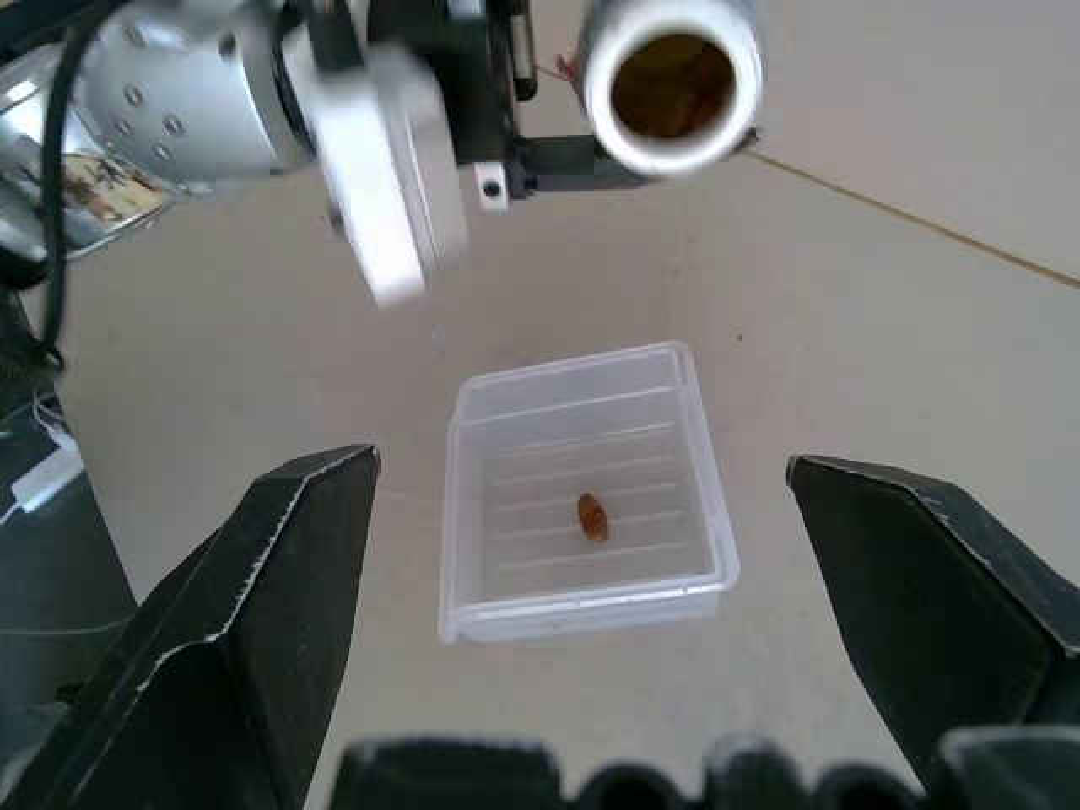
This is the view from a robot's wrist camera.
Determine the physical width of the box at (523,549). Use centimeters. Around 11.0 cm
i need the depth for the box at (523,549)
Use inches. Around 10.6 in
